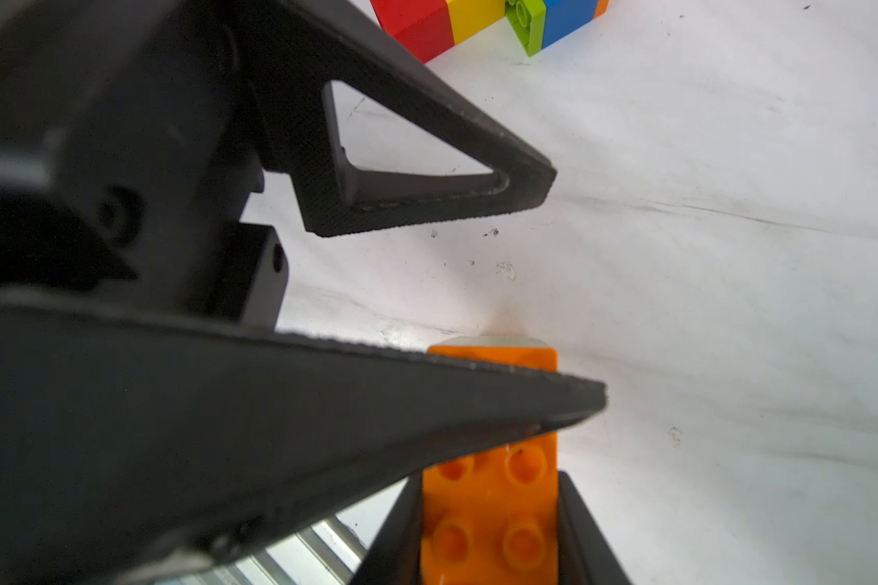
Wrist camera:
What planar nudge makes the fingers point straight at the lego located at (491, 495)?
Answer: right: 0 mm, up: 17 mm
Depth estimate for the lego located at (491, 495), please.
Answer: about 77 mm
